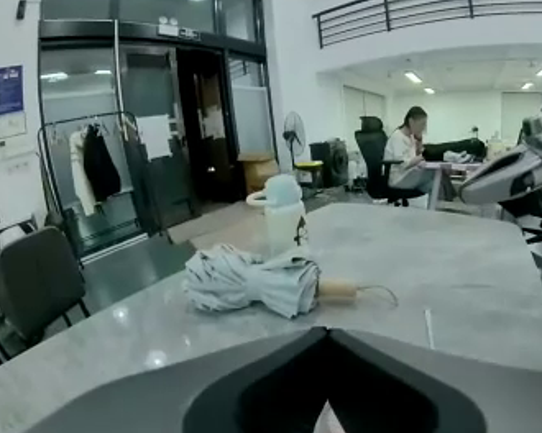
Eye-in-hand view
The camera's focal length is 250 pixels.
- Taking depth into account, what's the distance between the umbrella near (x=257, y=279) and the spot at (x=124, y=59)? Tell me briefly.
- Around 347.7 centimeters, point to point.
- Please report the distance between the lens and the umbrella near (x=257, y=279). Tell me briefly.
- I'd say 38.4 centimeters.
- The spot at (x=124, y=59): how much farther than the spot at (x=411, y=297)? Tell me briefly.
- It's 224.8 centimeters farther away.
